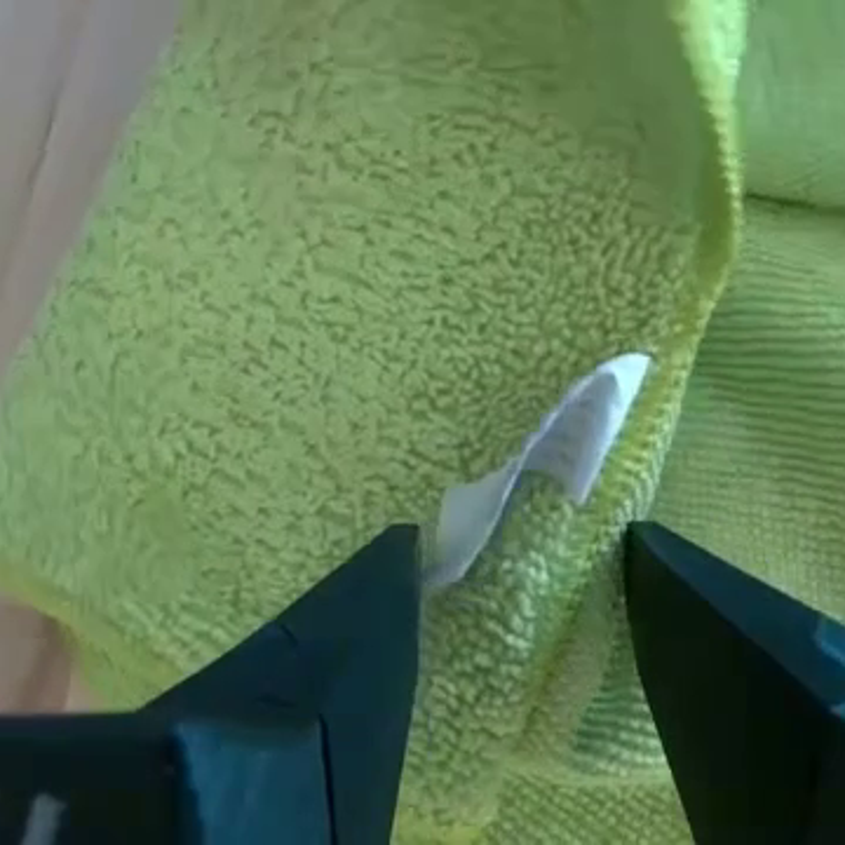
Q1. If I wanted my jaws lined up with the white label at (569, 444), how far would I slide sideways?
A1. Right by 0.6 centimeters

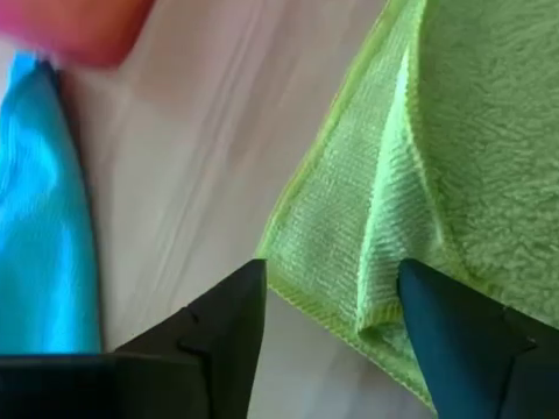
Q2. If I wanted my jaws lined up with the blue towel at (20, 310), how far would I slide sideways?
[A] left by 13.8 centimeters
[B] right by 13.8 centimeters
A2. [A] left by 13.8 centimeters

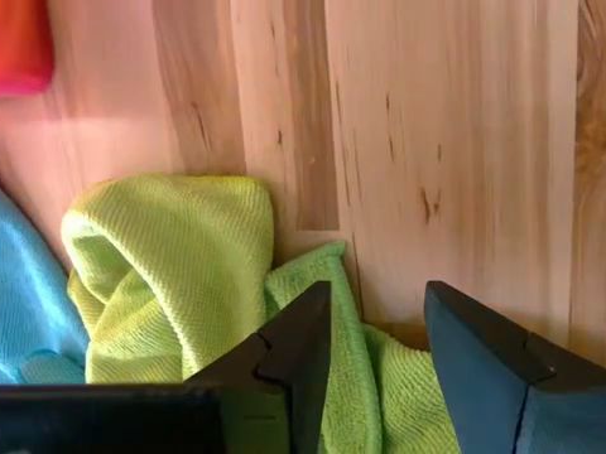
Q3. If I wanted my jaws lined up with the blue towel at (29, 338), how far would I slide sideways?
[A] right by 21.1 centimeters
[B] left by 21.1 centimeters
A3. [B] left by 21.1 centimeters

